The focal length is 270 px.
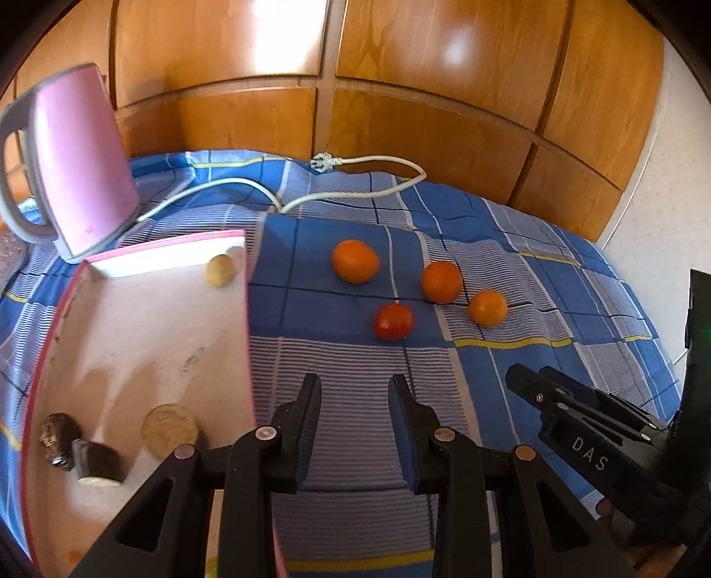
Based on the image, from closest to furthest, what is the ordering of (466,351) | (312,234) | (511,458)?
(511,458) < (466,351) < (312,234)

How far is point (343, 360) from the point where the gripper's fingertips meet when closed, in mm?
61

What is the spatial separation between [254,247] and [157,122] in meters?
0.342

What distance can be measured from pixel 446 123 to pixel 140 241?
18.24 inches

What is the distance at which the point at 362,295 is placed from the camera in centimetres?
23.8

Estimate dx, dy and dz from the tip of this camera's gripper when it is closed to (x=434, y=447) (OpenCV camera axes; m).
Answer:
(0.025, 0.007, -0.058)

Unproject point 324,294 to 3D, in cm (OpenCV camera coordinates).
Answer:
(-2.4, -1.3, 23.0)

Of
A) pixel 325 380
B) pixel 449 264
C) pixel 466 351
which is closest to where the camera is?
pixel 325 380

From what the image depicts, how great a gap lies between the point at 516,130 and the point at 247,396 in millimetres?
552

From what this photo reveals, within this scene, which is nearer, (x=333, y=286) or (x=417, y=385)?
(x=417, y=385)

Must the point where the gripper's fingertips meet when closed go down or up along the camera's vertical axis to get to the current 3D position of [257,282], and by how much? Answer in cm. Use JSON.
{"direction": "up", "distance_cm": 5.8}

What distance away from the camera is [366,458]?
14.5 cm

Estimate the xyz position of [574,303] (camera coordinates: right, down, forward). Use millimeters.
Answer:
(310, -10, 288)

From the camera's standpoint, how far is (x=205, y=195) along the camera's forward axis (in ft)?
0.969

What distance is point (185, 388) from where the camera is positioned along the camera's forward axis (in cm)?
14.9

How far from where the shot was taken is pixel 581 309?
0.924 feet

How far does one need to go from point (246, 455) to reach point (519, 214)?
550 millimetres

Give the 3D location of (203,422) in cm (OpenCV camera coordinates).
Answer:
(-9.0, 6.8, 13.8)

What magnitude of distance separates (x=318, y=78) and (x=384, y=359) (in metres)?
0.396

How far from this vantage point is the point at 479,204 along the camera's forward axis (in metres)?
0.394

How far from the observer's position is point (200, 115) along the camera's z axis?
0.980 feet

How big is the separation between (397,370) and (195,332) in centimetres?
15.1

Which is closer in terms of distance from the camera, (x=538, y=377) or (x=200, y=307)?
(x=538, y=377)

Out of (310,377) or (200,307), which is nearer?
(310,377)

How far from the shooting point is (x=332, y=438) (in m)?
0.151

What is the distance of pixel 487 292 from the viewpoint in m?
0.226

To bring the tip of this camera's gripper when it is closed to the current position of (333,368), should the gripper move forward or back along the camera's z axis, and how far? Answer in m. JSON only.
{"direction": "forward", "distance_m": 0.055}
